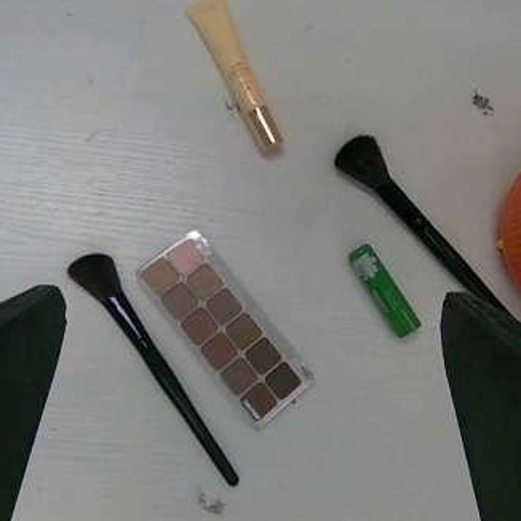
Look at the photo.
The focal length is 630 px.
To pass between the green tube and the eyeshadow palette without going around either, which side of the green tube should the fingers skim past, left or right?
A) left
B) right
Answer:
A
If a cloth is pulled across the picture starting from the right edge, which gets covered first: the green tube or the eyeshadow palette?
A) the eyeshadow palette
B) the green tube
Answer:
B
